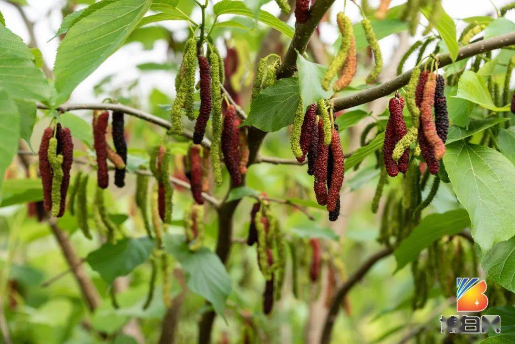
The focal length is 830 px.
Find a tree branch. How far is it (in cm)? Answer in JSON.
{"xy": [128, 112], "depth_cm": 85.6}
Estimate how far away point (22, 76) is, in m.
0.680
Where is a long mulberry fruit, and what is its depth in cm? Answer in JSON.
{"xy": [203, 100], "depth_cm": 75.9}
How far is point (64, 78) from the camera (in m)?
0.679
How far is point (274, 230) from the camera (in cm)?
98.1
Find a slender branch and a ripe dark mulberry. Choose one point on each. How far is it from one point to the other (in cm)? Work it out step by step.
Slender branch: at (146, 172), depth: about 97.9 cm
Ripe dark mulberry: at (65, 164), depth: about 80.1 cm
Difference across the image: about 5.5 cm
Depth difference = 97.9 - 80.1 = 17.8 cm
Total distance = sqrt(difference across the image^2 + depth difference^2) = sqrt(5.5^2 + 17.8^2) = 18.6 cm
